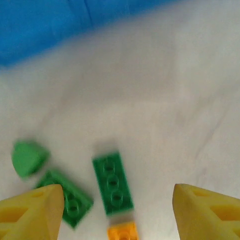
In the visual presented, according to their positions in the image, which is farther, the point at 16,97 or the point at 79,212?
the point at 16,97

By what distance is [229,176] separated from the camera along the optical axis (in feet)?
0.758

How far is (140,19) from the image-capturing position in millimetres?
251

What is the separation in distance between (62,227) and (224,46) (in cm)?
29.5

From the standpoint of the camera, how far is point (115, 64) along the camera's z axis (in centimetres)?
24.6

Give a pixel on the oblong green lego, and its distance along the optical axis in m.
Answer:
(112,183), 0.213 m

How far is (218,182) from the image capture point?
23.1 cm

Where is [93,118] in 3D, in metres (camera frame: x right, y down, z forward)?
(-0.032, -0.002, 0.240)

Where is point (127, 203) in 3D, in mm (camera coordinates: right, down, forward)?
(8, 90, 210)

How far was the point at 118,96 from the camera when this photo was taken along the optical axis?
0.794 feet

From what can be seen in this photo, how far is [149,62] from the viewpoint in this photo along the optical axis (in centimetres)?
24.5

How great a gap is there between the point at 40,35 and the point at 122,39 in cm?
10.0

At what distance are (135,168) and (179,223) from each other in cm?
15.0

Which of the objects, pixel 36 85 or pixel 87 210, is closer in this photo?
pixel 87 210

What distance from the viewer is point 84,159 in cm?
23.5

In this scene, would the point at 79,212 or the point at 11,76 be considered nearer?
the point at 79,212

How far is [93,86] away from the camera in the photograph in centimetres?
24.4

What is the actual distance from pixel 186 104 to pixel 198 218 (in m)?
0.189
